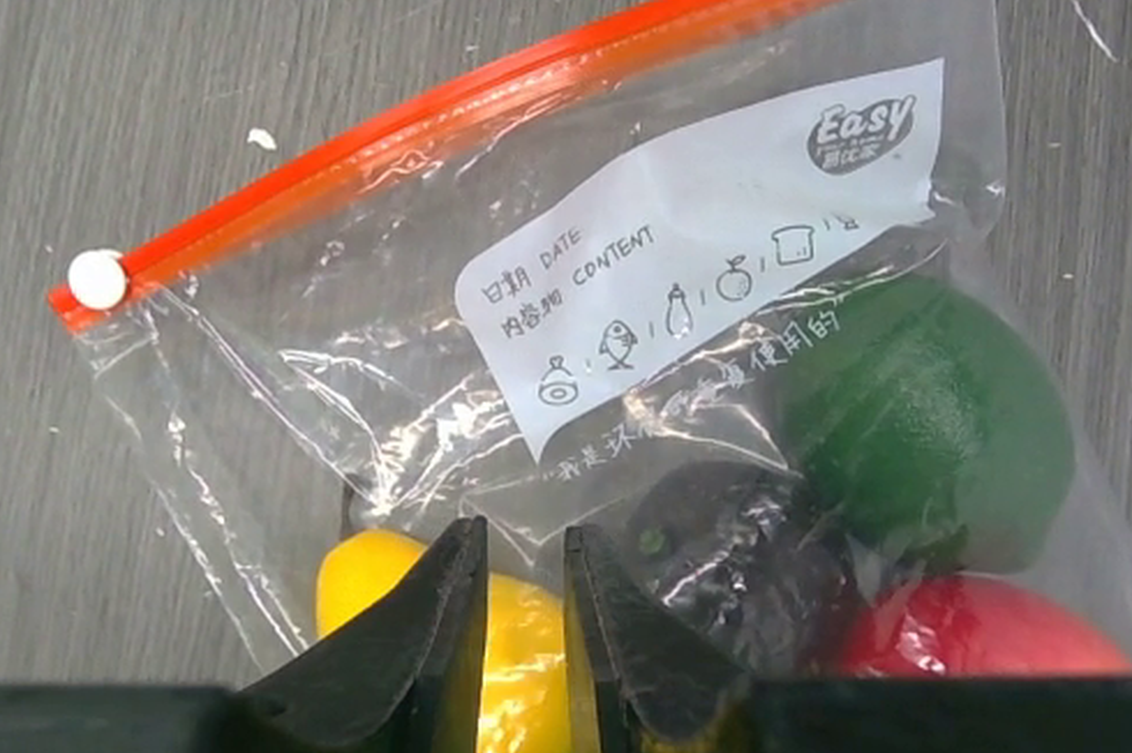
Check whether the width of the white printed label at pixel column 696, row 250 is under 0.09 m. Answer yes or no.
Yes
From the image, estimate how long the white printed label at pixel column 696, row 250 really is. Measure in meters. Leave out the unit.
0.131
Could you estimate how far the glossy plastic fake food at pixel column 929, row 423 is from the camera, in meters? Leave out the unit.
0.222
